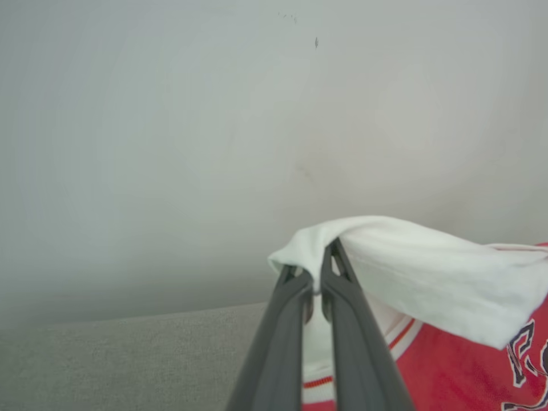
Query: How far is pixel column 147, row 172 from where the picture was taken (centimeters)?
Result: 34.6
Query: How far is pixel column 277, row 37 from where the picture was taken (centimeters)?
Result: 29.1
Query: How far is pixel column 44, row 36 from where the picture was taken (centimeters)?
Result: 26.3
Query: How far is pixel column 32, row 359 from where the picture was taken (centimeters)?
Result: 24.2
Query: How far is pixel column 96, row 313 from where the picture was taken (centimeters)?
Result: 46.1
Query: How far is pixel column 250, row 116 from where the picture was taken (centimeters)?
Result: 33.1
